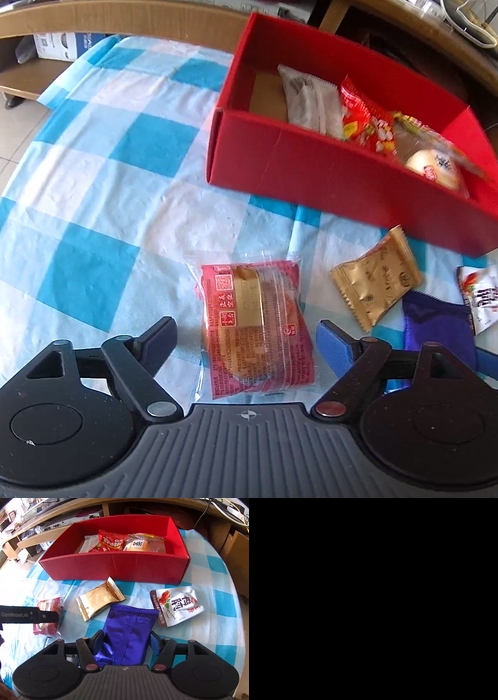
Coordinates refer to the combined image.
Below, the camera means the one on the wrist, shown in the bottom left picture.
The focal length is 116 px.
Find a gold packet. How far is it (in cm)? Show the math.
Pixel: (99, 600)
Edge pixels: (79, 609), (118, 587)
Span in the image = √((118 - 79)² + (609 - 587)²) = 45 px
True span ≈ 7.9 cm
Distance = focal length · true span / span in the image = 116 · 7.9 / 45 = 20.4 cm
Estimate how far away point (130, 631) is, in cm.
13.5
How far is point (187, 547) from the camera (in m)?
0.248
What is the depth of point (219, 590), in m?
0.185
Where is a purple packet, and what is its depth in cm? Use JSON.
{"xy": [128, 628], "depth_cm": 13.7}
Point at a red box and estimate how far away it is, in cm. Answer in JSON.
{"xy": [113, 566], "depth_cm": 18.3}
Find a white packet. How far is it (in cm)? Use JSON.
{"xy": [177, 605], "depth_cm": 17.0}
